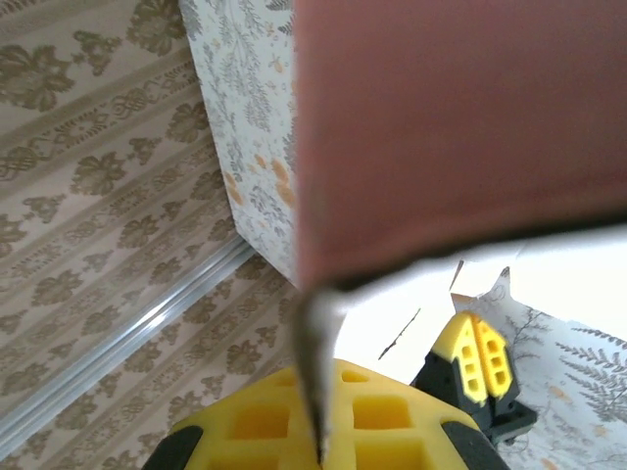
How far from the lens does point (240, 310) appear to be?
786mm

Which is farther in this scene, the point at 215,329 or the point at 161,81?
the point at 215,329

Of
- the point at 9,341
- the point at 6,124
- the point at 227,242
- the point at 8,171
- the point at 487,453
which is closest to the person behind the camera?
the point at 487,453

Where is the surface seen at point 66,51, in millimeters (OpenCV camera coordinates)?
(-239, -175, 361)

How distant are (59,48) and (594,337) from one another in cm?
51.1

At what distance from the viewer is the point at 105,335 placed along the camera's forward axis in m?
0.704

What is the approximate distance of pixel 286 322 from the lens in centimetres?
77.7

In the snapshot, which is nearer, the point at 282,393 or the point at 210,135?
the point at 282,393

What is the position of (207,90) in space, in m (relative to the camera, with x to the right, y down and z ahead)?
(-0.136, -0.180, 0.474)

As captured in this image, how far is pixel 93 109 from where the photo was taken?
41.6 cm

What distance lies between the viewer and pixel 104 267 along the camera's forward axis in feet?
1.945

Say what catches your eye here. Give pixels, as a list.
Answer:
- pink panel (460,117)

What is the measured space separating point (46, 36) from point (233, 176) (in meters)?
0.294

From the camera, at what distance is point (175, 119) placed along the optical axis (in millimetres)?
510

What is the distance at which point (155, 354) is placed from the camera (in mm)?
734

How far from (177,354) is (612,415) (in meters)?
0.671

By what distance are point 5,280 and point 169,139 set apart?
271 mm

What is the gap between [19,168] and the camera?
399 mm
